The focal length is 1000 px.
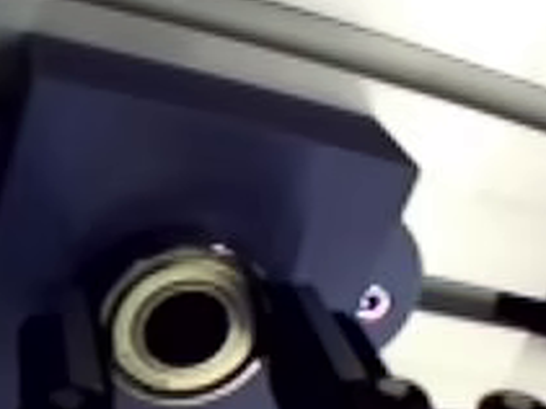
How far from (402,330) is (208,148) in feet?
0.281

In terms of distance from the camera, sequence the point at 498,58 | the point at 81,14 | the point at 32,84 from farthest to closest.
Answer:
the point at 498,58
the point at 81,14
the point at 32,84

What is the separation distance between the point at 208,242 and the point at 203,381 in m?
0.026

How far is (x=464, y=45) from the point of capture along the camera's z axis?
0.673ft

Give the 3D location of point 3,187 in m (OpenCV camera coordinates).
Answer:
(-0.046, -0.003, 0.166)

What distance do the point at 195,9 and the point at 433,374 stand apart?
111 millimetres

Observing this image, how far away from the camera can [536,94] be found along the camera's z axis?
0.738 feet

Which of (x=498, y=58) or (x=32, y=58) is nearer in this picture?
(x=32, y=58)

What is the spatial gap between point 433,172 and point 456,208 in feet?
0.039

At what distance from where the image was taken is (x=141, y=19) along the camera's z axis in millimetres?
185

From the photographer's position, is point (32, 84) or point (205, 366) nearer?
point (32, 84)

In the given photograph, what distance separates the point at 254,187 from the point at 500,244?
0.079 meters

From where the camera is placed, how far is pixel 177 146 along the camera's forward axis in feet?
0.562

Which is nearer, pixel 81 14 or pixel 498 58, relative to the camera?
pixel 81 14

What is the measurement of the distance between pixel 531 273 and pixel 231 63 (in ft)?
0.314

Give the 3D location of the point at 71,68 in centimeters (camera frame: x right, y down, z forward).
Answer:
(-3.4, -2.3, 16.8)

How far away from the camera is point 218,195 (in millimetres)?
178

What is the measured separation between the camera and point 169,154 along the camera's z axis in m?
0.171

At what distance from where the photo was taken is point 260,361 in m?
0.184

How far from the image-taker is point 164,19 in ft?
0.615

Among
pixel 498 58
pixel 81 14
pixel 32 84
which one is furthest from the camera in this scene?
pixel 498 58

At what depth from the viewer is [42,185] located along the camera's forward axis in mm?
167

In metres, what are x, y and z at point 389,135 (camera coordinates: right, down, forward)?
(0.024, -0.014, 0.199)
